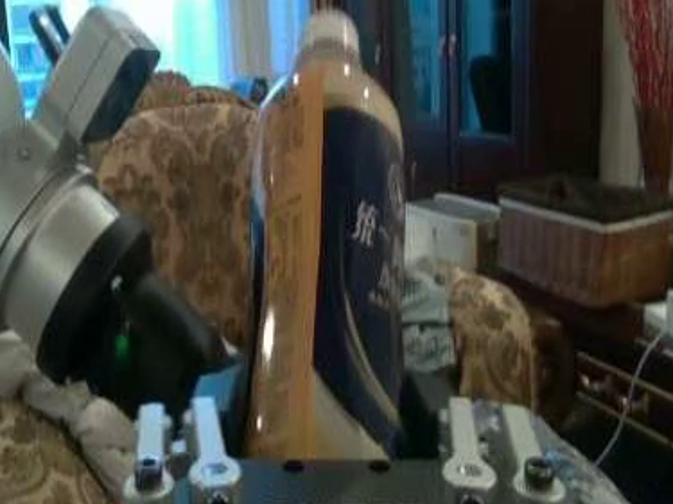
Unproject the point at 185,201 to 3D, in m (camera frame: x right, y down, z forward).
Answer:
(-0.402, -0.101, 1.520)

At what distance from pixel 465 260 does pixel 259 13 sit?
195.6 cm

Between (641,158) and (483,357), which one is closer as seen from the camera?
(483,357)

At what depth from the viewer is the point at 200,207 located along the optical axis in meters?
1.535

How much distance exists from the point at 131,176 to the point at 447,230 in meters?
1.232

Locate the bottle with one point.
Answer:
(323, 239)

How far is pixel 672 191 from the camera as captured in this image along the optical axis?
7.545 ft

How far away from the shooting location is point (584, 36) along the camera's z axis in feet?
7.943

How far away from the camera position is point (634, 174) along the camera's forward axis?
244.3cm

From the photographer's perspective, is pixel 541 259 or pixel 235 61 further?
pixel 235 61

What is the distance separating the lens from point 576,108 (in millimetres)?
2473

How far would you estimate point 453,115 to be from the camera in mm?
2720

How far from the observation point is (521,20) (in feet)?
7.567

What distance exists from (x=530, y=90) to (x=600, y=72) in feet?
1.242

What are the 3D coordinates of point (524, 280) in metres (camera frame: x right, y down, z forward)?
(0.598, 0.065, 1.927)

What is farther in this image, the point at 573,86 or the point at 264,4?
the point at 264,4

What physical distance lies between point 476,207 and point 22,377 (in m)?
1.778

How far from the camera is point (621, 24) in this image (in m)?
2.172

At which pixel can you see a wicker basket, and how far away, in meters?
(584, 239), 1.715 meters
